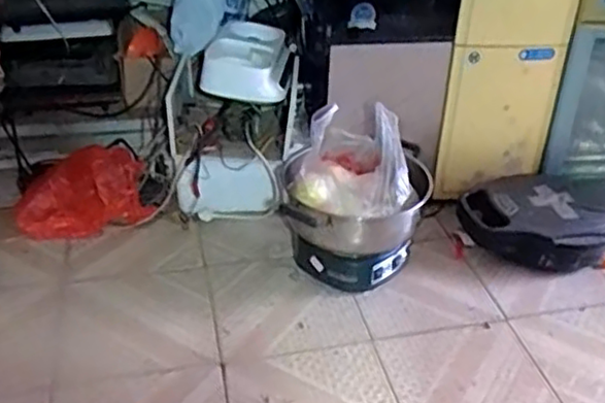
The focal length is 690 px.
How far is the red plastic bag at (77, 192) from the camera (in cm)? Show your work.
Edges: (15, 209), (144, 170)
Actual span ~ 32.8 cm
Apparent span = sqrt((144 - 15)**2 + (209 - 170)**2) = 135 px
Depth = focal length * actual span / apparent span = 690 * 32.8 / 135 = 167.6 cm
